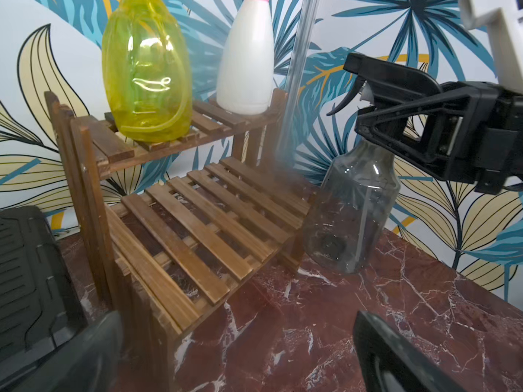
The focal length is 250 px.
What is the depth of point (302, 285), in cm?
47.9
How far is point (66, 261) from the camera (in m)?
0.45
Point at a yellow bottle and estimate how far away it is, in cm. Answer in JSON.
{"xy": [146, 62], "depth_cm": 21.6}
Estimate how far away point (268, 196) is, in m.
0.44
